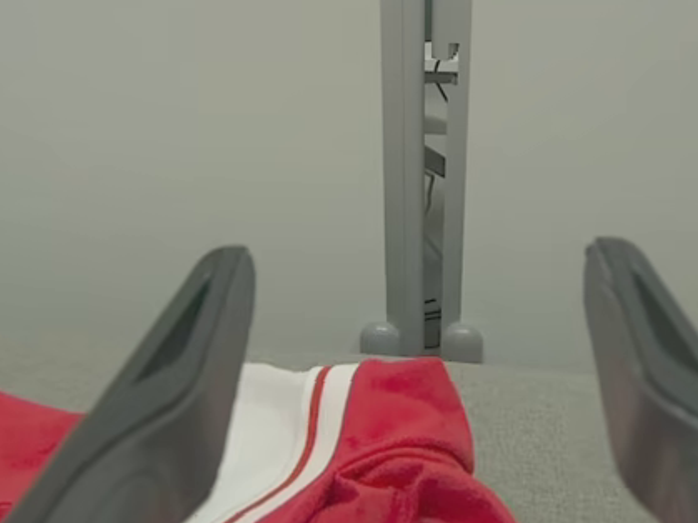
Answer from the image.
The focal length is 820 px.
Between point (174, 373) and point (568, 195), the one that comes first in depth is point (174, 373).
In camera coordinates, point (174, 412) has a depth of 9 centimeters.
Seen from the camera, point (578, 190) lies at a depth of 67 centimeters.
From where the picture was taken, point (97, 300) is about 80 centimeters away.
For point (52, 503) versus point (87, 245), the deeper object is point (87, 245).
The distance of point (87, 245) from point (97, 300) is about 6 centimeters.
